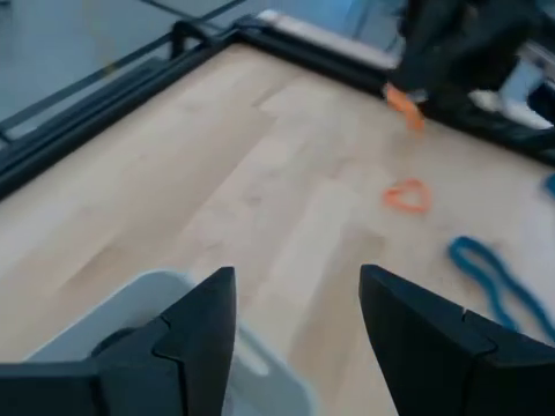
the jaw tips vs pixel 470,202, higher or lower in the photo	lower
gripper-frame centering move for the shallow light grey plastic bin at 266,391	left: 0.7 cm / down: 13.4 cm
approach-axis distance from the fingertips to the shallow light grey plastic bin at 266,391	8.9 cm
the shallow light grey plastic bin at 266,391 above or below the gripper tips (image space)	below
